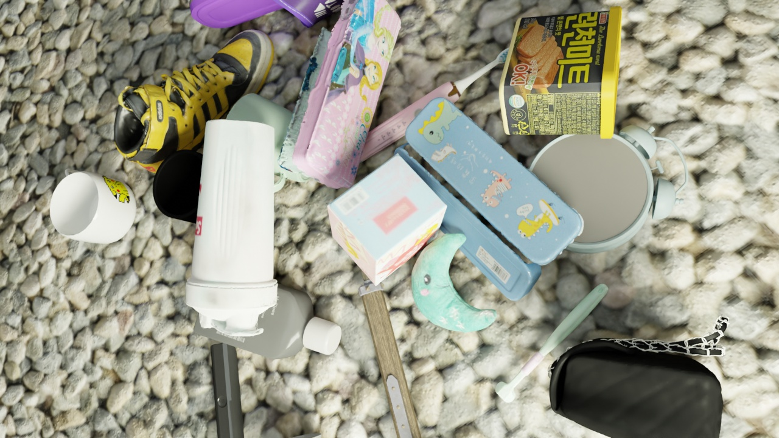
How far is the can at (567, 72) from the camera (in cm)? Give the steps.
Edge pixels: (560, 14), (560, 135)
Real span across the line of sight ≈ 11.9 cm
Span in pixels = 135 − 14 = 121 px
Focal length ≈ 560 px
Depth = focal length × real span ÷ span in pixels = 560 × 11.9 ÷ 121 = 55.1 cm
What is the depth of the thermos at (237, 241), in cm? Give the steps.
Edge pixels: (232, 120), (232, 336)
Real span across the line of sight ≈ 23.3 cm
Span in pixels = 336 − 120 = 216 px
Depth = focal length × real span ÷ span in pixels = 560 × 23.3 ÷ 216 = 60.4 cm
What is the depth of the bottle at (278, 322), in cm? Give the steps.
Edge pixels: (195, 333), (332, 322)
Real span across the line of sight ≈ 16.2 cm
Span in pixels = √((332 − 195)² + (333 − 322)²) = 137 px
Depth = focal length × real span ÷ span in pixels = 560 × 16.2 ÷ 137 = 66.2 cm
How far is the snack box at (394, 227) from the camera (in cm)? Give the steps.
Edge pixels: (345, 250), (425, 181)
Real span across the line of sight ≈ 11.1 cm
Span in pixels = √((425 − 345)² + (250 − 181)²) = 106 px
Depth = focal length × real span ÷ span in pixels = 560 × 11.1 ÷ 106 = 58.6 cm
